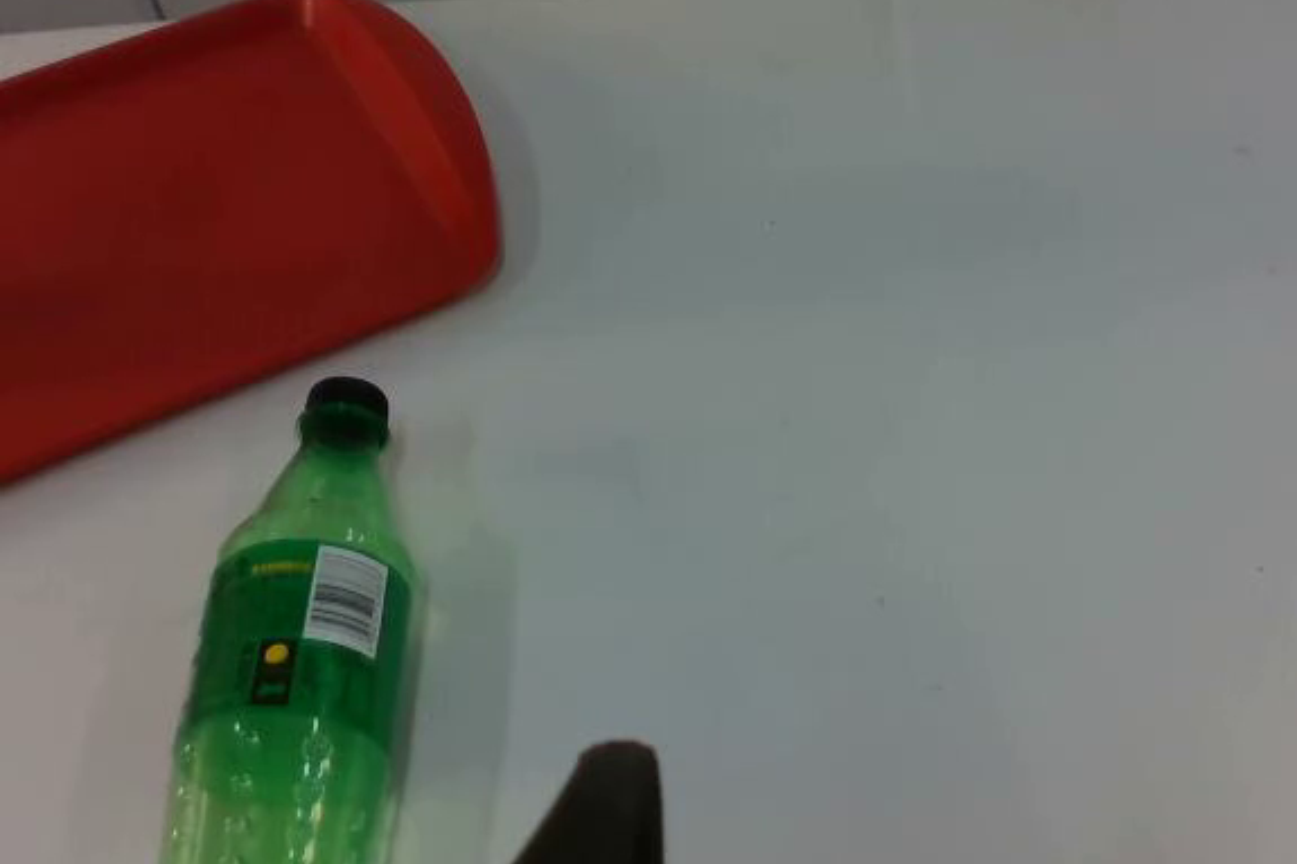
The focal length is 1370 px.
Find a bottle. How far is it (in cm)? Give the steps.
Position in the image: (278, 820)
Opposite edges: (195, 660), (397, 699)
Size in pixels = √((397 - 195)² + (699 - 660)²) = 206 px
True size ≈ 5.9 cm
Depth = focal length × true size / size in pixels = 1370 × 5.9 / 206 = 39.2 cm
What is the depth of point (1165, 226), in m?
0.57
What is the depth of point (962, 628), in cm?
45.4
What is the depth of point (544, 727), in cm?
44.3
